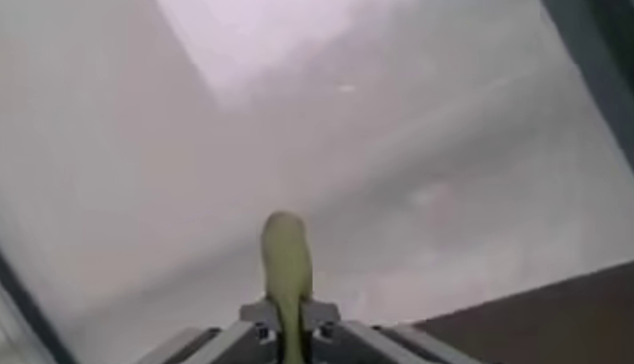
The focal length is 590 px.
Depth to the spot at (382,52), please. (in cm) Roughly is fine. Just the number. 71
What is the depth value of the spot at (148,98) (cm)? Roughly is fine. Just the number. 76
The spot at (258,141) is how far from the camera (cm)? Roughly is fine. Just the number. 76
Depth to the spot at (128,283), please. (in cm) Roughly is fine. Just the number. 85
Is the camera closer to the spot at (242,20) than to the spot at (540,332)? No
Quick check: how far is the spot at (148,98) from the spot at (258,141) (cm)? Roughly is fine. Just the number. 16
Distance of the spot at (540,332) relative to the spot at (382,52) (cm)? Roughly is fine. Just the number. 35
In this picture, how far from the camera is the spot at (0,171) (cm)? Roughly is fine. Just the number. 82
